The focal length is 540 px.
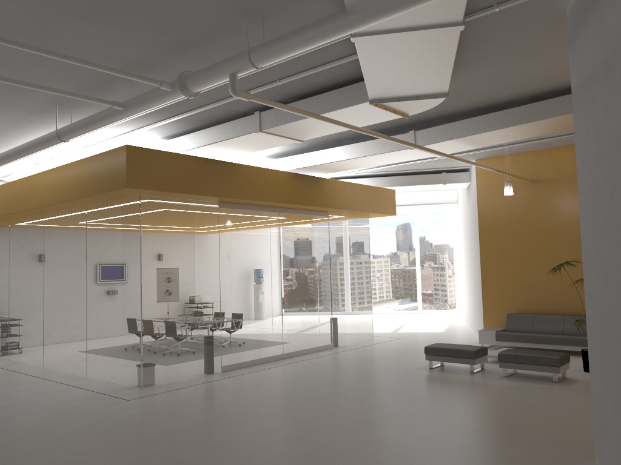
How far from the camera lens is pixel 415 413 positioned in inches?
277

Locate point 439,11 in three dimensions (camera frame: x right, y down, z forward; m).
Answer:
(1.10, -1.90, 4.60)

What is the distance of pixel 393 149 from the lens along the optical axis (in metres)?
9.82

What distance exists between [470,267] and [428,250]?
5.97 metres

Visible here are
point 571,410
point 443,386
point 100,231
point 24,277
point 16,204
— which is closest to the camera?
point 571,410

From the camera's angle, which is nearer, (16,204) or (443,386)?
(443,386)

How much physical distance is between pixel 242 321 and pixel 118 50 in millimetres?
6077

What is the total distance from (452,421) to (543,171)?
25.2 feet

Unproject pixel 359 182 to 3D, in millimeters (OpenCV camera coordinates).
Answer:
(1367, -1401, 15061)

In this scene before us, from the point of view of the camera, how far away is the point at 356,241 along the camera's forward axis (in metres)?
13.9

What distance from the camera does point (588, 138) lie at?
16.3 feet

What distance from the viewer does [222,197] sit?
9.92 metres

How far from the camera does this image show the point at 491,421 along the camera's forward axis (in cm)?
660

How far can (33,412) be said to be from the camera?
25.3 feet

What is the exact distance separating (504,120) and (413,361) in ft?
16.6

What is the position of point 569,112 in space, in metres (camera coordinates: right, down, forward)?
(3.79, -1.76, 7.87)

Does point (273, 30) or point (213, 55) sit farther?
point (213, 55)

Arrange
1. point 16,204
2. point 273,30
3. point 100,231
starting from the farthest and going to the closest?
point 16,204, point 100,231, point 273,30

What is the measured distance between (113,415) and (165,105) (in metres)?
4.51

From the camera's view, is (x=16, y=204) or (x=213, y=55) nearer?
(x=213, y=55)

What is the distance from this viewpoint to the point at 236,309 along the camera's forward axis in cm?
1067

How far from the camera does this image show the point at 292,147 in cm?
1137

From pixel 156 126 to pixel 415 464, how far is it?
22.4 feet
